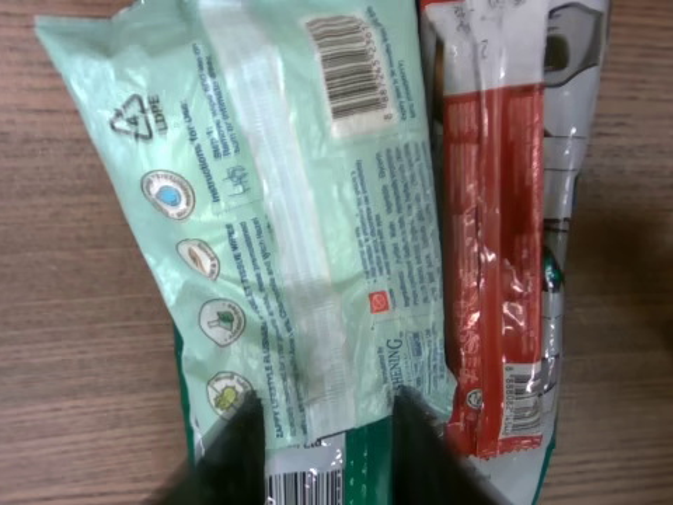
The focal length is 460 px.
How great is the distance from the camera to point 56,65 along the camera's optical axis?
0.319ft

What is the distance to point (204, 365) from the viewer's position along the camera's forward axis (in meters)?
0.117

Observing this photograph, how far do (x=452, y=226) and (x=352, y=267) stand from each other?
0.037 meters

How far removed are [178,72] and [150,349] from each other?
0.089 meters

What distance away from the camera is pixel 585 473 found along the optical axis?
7.63 inches

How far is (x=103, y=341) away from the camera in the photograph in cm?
14.2

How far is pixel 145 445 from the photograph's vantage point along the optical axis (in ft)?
0.506

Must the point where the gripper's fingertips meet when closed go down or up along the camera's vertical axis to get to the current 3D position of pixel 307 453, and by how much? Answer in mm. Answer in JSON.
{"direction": "down", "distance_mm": 34}

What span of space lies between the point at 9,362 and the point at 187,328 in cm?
7.0

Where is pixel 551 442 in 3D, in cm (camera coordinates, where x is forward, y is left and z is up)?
(17.3, -8.2, -7.2)

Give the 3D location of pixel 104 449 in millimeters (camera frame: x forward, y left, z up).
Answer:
(152, 79, -67)

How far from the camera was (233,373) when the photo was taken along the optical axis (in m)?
0.117

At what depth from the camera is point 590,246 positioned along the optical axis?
0.539 feet

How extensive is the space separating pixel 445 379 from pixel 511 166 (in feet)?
0.206

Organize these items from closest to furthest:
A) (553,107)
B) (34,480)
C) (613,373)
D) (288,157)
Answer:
(288,157), (553,107), (34,480), (613,373)

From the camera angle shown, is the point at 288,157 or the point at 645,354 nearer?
the point at 288,157

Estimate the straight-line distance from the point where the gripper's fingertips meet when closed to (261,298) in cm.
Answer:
3.2

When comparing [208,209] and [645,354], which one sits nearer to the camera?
[208,209]

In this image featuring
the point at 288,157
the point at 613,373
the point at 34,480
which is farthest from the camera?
the point at 613,373

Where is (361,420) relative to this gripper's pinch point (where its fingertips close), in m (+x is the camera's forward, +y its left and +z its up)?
(0.027, -0.008, -0.011)

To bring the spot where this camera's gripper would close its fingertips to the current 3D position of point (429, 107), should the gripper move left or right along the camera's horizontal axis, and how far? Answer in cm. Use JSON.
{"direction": "right", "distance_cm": 2.7}

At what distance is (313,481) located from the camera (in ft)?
0.509

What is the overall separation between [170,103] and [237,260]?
0.038 meters

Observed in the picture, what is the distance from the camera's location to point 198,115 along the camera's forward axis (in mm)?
99

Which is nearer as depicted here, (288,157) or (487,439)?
(288,157)

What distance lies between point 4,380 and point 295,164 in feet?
0.387

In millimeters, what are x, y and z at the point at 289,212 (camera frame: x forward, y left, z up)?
(107, 11, 9)
